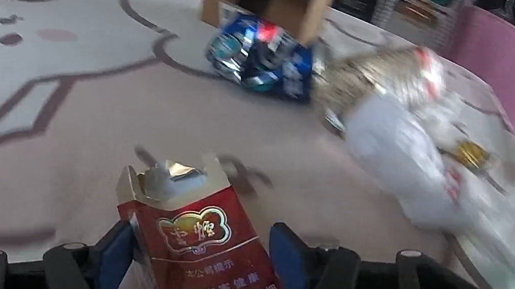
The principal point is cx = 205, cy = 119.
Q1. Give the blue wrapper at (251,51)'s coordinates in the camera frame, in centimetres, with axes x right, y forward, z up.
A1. [4.1, 31.0, 7.7]

